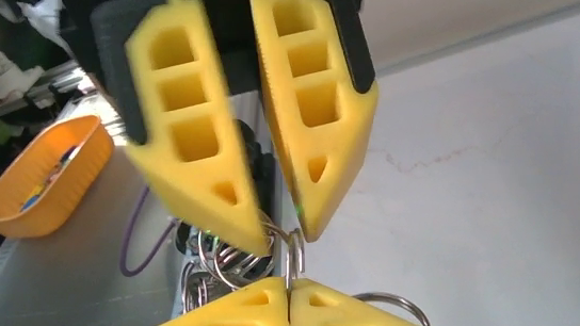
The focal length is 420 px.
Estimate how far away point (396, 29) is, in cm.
69.9
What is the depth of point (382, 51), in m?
0.729
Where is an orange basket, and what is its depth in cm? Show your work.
Pixel: (90, 164)
Endpoints: (1, 234), (100, 122)
Size in the image = √((100 − 1)² + (234 − 122)²) = 149 px
Actual size ≈ 23.1 cm
Distance = focal length × actual size ÷ size in the image = 420 × 23.1 ÷ 149 = 65.1 cm
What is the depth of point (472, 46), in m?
0.614
